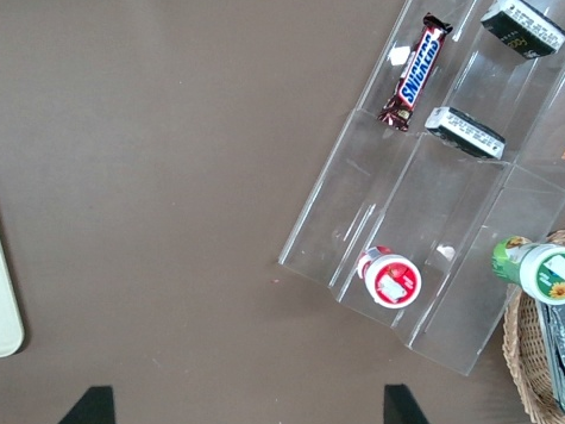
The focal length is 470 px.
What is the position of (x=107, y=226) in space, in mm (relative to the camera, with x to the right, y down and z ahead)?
(-230, 20, 621)

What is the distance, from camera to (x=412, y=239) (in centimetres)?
61.4

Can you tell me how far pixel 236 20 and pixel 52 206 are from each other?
1.097 feet

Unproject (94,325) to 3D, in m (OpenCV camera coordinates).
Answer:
(-0.254, 0.154, 0.634)

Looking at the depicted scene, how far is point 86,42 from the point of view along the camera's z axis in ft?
1.957

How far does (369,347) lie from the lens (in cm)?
65.1

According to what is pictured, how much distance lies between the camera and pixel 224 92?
60.8cm

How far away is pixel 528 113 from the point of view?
58.5 cm

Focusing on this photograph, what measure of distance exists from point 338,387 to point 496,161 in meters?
0.365

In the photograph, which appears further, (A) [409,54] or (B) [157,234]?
(B) [157,234]

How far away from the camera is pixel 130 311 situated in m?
0.633

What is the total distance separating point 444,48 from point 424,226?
221mm

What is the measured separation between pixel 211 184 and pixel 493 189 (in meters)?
0.337

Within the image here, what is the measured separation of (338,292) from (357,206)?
11.5 cm

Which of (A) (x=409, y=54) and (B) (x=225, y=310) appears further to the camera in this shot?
(B) (x=225, y=310)

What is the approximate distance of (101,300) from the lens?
0.631 metres

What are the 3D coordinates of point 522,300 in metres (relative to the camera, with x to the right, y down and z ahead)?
(0.301, 0.111, 0.592)

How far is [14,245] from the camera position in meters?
0.618

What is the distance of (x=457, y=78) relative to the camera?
0.593 m

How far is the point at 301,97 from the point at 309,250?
201 mm
